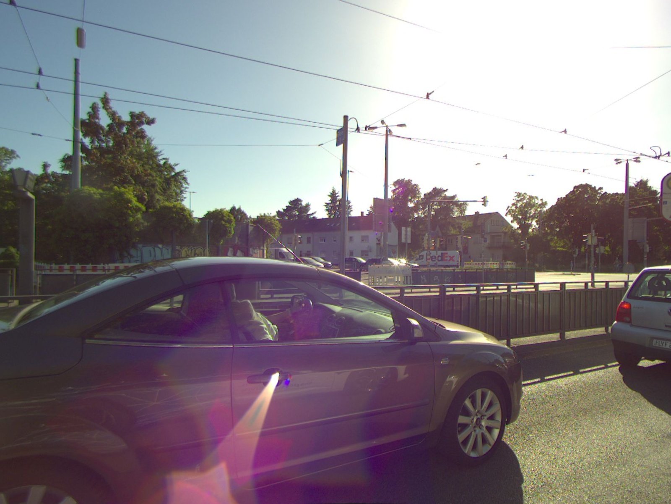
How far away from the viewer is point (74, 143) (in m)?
20.3

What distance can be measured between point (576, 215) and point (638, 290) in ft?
227

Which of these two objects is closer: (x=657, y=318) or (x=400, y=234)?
(x=657, y=318)

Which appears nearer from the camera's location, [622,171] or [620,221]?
[622,171]

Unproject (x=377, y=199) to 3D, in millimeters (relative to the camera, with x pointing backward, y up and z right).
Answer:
(-34857, 4288, 3589)

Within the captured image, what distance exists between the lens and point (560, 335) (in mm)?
6975

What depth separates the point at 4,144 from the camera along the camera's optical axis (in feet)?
128

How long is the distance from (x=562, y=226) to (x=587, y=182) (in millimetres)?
8137

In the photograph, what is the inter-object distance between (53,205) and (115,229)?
16.5 ft

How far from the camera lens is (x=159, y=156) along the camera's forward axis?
162 ft

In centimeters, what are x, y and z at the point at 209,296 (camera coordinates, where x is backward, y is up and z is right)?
(-304, -31, -91)

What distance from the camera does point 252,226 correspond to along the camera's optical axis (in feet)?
99.4

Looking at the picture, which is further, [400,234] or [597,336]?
[400,234]

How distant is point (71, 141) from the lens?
20.3 metres

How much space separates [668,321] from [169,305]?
18.9ft

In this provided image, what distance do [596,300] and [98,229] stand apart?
68.8 feet

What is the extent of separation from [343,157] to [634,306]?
4.35 meters

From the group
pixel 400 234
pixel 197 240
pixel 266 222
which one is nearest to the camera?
pixel 197 240

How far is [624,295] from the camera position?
5498mm

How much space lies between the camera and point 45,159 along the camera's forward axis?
24.0 m

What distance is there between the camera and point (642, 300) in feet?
17.3

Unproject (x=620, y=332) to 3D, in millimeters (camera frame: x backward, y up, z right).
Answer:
(-5412, -1053, 3886)

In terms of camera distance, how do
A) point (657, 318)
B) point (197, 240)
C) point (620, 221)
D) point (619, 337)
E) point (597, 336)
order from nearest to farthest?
point (657, 318) < point (619, 337) < point (597, 336) < point (197, 240) < point (620, 221)
